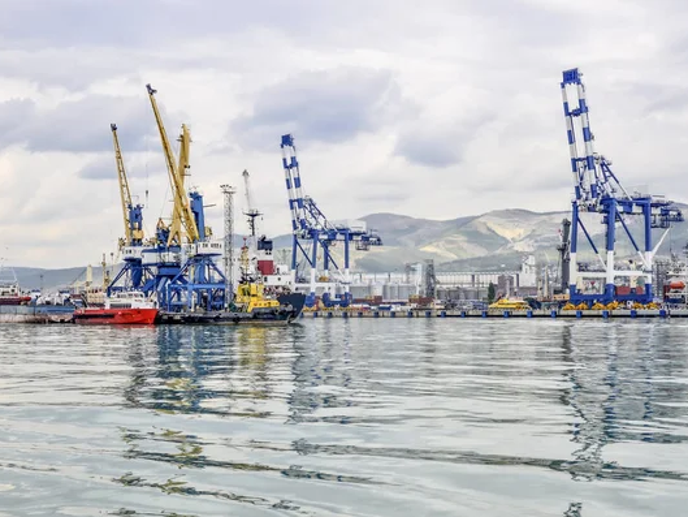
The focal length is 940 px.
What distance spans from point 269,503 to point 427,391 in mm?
17217

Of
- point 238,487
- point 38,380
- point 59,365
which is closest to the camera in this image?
point 238,487

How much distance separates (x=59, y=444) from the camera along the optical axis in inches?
852

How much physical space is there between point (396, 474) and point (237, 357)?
35339 millimetres

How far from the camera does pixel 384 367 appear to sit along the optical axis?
4395cm

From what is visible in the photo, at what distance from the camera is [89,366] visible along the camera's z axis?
4625 centimetres

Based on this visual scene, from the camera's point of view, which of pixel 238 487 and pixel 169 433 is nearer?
pixel 238 487

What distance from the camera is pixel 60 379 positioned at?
127ft

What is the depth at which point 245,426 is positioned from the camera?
2428 cm

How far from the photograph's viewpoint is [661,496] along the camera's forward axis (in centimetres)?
1602

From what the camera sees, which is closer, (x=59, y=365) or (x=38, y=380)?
(x=38, y=380)

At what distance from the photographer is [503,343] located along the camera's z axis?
220ft

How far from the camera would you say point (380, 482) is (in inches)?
676

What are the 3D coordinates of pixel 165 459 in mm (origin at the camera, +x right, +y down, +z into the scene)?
(-3722, 4184, 19597)

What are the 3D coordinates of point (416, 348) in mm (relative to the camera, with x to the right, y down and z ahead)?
(4728, 5829, 61038)

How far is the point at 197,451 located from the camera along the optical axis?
67.3ft

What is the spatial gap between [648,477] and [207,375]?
25422mm

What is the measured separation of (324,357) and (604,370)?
16686 mm

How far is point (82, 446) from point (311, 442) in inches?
206

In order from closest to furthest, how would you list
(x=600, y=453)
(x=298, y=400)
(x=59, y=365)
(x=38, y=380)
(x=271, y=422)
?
(x=600, y=453), (x=271, y=422), (x=298, y=400), (x=38, y=380), (x=59, y=365)

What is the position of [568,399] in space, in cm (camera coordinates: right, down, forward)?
(718, 448, 3004)

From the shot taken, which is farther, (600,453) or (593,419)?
(593,419)

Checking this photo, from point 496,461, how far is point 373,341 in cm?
5280
